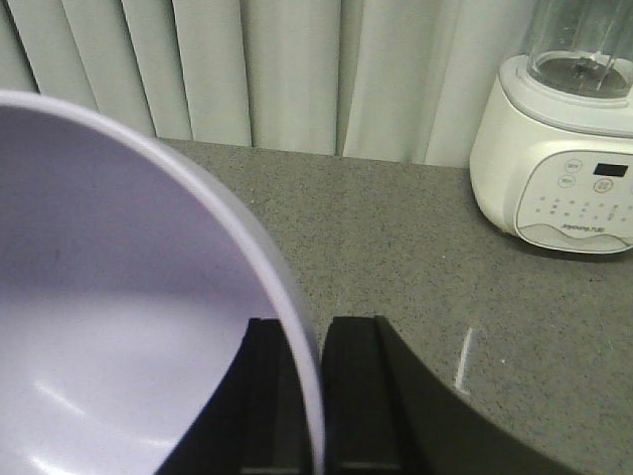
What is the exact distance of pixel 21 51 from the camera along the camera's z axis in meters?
0.732

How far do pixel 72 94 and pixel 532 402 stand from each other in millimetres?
728

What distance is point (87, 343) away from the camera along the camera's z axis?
15.7cm

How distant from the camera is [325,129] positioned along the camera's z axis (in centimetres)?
72.8

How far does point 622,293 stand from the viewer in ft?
1.826

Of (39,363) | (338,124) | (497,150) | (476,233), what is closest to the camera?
(39,363)

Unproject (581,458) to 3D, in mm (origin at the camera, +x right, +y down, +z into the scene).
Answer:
(216, 180, 418)

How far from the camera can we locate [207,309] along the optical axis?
146mm

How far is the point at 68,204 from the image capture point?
0.135m

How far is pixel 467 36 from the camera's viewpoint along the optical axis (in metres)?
0.620

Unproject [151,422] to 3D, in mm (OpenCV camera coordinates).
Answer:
(-51, 57, 157)

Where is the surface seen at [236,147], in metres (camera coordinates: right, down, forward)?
(-0.122, -0.138, 0.762)

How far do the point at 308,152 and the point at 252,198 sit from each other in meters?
0.140

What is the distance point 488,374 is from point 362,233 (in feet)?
0.727

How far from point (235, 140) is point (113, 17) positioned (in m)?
0.229

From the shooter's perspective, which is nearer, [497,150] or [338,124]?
[497,150]

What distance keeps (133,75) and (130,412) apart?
0.659 m

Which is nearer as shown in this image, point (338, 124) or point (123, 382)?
point (123, 382)

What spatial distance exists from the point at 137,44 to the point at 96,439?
25.10 inches

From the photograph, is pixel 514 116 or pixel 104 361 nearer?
pixel 104 361

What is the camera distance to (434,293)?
0.549 m

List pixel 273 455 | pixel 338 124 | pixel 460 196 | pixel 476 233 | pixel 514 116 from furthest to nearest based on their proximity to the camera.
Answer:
pixel 338 124
pixel 460 196
pixel 476 233
pixel 514 116
pixel 273 455

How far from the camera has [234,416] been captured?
0.259ft
